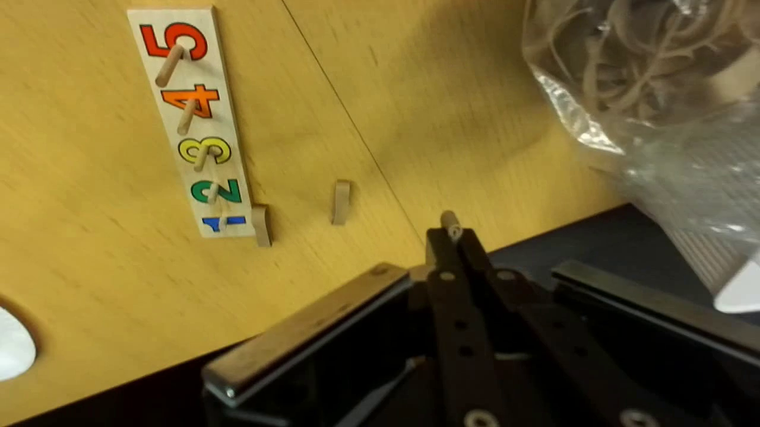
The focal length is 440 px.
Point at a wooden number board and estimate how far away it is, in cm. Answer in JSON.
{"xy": [207, 126], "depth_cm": 34.1}
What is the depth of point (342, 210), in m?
0.420
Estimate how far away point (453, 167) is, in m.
0.409
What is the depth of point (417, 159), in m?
0.398
